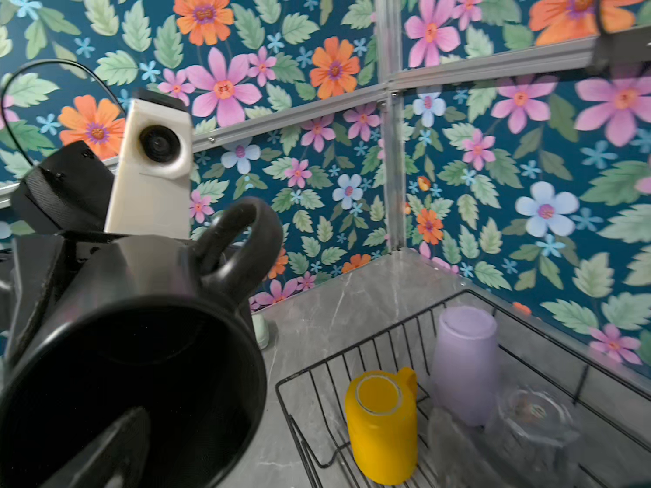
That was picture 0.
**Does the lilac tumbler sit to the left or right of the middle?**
Right.

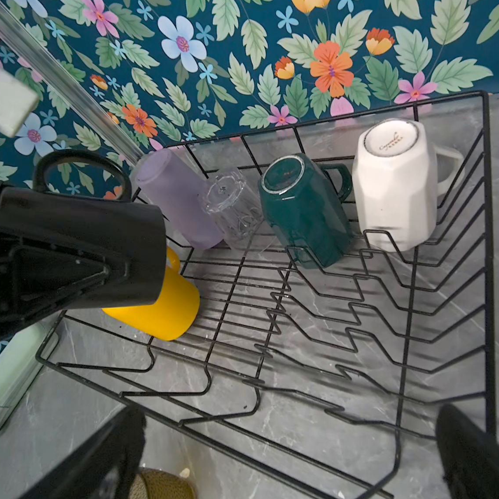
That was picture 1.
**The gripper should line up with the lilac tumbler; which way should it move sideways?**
Left.

